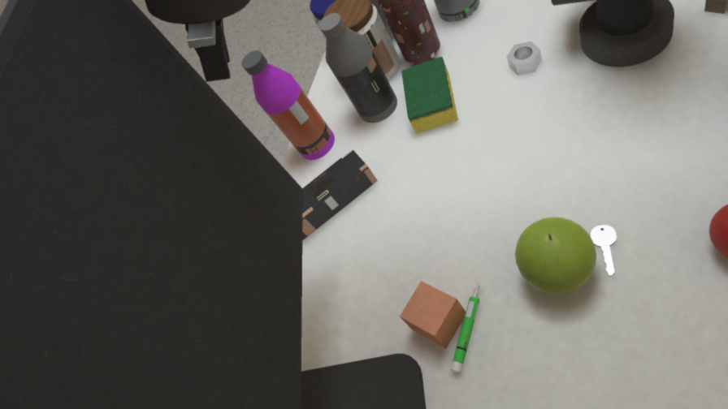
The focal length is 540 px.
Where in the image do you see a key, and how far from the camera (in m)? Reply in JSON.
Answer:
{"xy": [604, 243], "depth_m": 0.582}

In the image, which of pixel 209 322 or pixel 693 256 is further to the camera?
pixel 693 256

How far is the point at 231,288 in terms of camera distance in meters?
0.434

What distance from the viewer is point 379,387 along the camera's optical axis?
59.2cm

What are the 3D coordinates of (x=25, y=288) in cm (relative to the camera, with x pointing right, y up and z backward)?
(-16.6, -4.1, -26.7)

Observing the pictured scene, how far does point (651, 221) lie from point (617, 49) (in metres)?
0.226

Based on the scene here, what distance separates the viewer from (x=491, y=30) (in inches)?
32.00

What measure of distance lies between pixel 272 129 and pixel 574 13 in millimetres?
1453

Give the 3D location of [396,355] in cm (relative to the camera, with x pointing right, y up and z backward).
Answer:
(3.6, -16.8, -60.3)

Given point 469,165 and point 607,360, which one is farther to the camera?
point 469,165

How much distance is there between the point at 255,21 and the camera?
2.498 m

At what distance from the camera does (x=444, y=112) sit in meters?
0.733

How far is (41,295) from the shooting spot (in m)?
0.274

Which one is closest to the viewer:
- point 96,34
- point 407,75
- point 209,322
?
point 96,34

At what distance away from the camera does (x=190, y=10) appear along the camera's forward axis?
0.366 meters

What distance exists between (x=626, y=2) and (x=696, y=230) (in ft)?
0.897

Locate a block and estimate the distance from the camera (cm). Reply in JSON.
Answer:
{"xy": [433, 314], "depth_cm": 57.2}

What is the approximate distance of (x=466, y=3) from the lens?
0.822 meters

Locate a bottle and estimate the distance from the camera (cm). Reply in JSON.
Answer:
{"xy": [357, 71], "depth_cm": 72.5}

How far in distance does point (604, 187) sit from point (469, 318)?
8.46 inches
